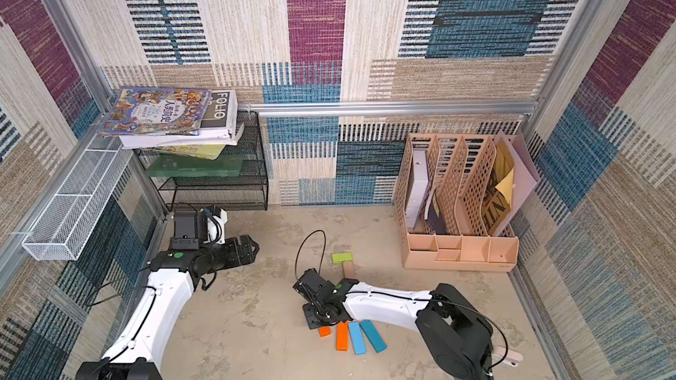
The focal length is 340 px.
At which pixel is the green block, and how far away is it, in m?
(338, 258), 1.088 m
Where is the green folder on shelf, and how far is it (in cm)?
(164, 165), 101.2 cm
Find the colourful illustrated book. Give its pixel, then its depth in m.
(160, 112), 0.826 m
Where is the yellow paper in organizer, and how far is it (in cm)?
(506, 186), 91.8 cm
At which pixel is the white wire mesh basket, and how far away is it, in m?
(64, 229), 0.720 m
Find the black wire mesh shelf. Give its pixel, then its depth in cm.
(241, 192), 121.4 cm
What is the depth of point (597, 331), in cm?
80.4
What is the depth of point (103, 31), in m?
0.804
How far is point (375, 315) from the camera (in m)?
0.636
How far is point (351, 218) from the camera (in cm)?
121.7
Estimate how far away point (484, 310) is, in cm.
97.5
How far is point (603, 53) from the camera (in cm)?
76.9
